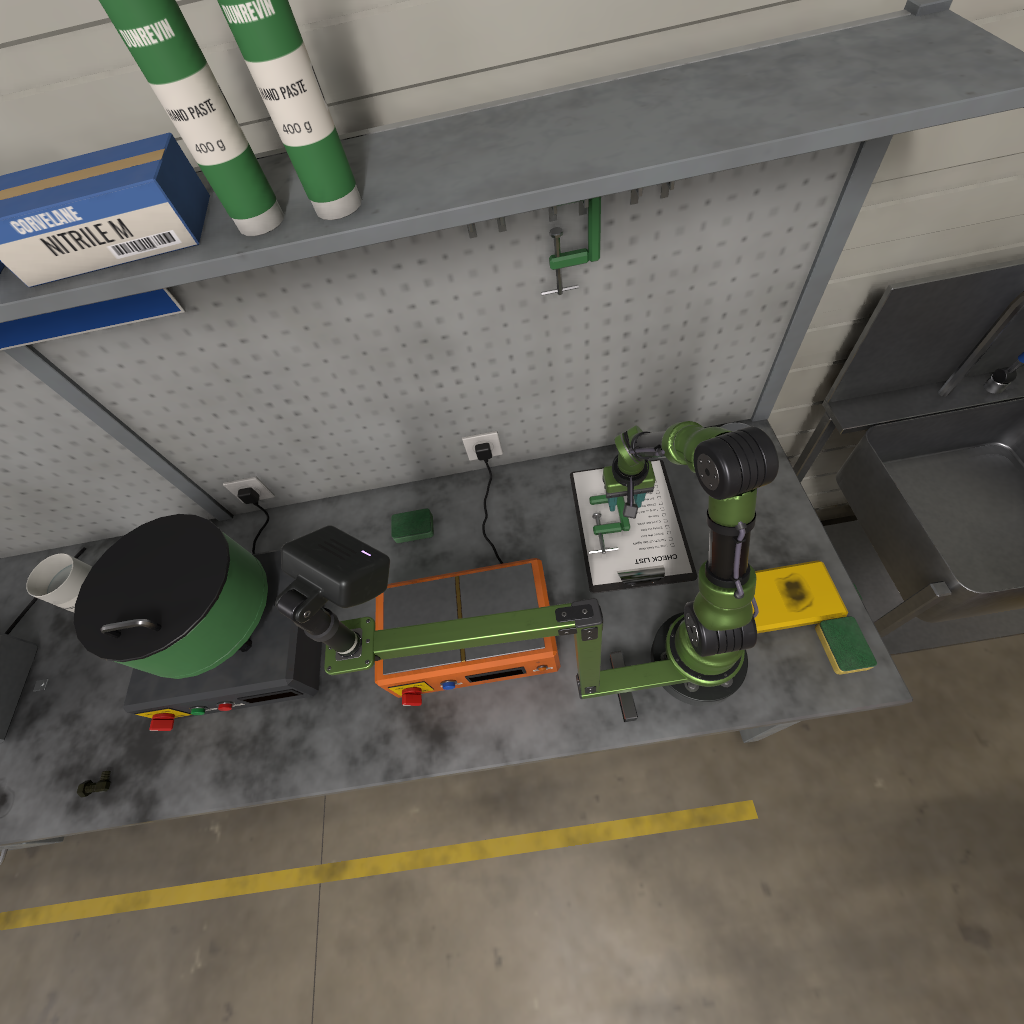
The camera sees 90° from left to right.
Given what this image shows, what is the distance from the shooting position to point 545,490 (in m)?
1.237

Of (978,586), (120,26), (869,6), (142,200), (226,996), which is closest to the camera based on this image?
(120,26)

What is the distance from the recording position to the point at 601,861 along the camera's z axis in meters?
1.567

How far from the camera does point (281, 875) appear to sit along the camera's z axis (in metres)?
1.663

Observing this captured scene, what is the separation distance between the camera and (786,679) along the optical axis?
0.951 m

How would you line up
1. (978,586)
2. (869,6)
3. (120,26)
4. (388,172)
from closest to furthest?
(120,26), (388,172), (869,6), (978,586)

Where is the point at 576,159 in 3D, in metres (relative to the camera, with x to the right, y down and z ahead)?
(0.070, -0.385, 0.556)

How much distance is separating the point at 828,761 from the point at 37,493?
2.295 m

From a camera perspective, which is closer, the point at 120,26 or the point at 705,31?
the point at 120,26

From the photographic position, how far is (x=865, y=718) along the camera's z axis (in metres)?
1.667

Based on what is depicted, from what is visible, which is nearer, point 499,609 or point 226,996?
point 499,609

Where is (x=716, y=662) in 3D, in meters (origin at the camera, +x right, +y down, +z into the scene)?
(0.331, 0.243, 0.823)

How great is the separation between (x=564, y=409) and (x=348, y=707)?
0.781m

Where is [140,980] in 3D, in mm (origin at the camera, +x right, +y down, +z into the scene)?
(-1146, 1445, 1571)

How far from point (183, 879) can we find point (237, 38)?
7.320 ft

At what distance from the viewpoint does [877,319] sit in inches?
41.16

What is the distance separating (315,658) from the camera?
1.062 meters

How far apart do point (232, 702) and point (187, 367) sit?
643 mm

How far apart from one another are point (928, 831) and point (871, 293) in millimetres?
1534

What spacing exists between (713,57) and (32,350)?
1.114 meters

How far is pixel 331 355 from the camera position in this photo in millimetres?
943

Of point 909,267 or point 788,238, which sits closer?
point 788,238

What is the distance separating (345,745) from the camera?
39.27 inches
